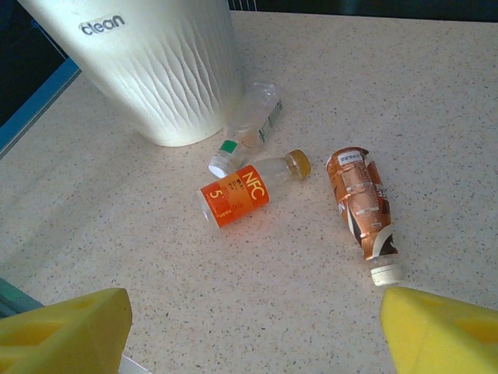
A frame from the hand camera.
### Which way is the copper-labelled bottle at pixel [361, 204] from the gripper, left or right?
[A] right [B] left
A

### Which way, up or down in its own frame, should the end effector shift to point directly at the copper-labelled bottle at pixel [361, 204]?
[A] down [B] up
A

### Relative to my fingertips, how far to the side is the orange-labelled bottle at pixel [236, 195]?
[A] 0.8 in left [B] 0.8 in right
A

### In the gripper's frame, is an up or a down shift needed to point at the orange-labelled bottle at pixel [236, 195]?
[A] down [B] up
A

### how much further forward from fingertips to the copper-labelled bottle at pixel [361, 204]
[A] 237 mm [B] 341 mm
A

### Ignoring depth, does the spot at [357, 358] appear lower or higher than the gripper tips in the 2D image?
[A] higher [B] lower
B

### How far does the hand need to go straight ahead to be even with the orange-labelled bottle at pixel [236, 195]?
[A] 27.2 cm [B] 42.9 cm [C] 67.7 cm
A

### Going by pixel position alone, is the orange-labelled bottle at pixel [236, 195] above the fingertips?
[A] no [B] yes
B

